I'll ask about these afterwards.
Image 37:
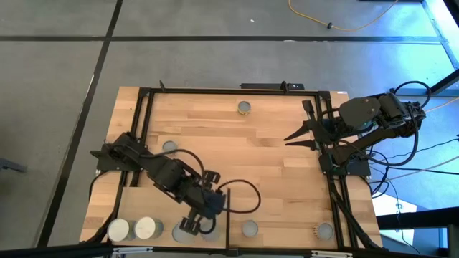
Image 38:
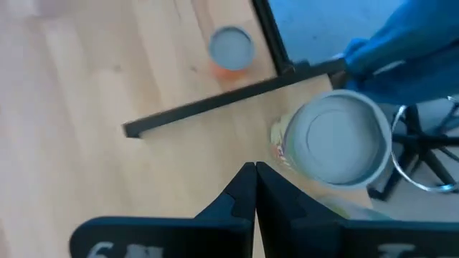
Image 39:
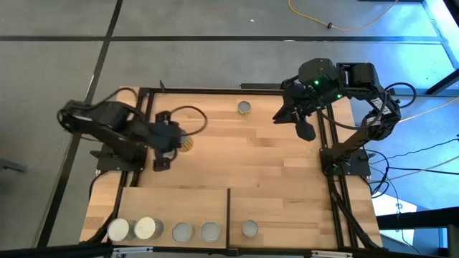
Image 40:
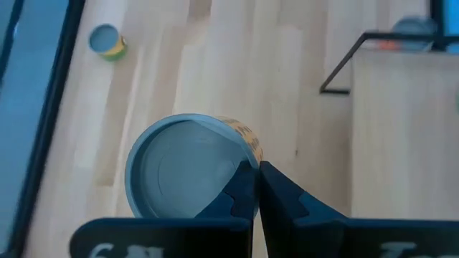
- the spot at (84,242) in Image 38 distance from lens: 3.6 cm.
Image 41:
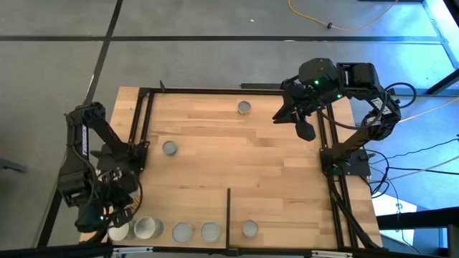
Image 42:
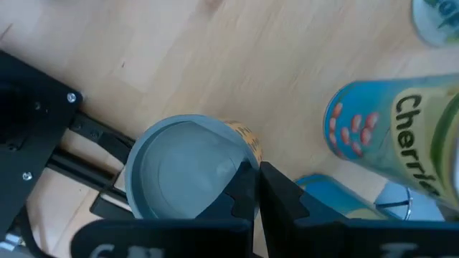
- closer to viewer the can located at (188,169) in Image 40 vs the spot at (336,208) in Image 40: The can located at (188,169) in Image 40.
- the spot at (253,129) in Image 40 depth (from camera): 42.9 cm.
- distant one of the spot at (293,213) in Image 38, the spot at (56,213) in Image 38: The spot at (56,213) in Image 38.
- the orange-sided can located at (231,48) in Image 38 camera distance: 32.8 cm.
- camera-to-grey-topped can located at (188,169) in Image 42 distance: 12.3 cm.
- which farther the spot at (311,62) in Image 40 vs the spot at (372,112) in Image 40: The spot at (311,62) in Image 40.
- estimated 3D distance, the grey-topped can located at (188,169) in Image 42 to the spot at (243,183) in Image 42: 5.0 cm.
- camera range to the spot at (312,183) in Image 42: 17.2 cm.
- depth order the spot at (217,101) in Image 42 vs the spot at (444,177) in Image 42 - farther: The spot at (217,101) in Image 42.
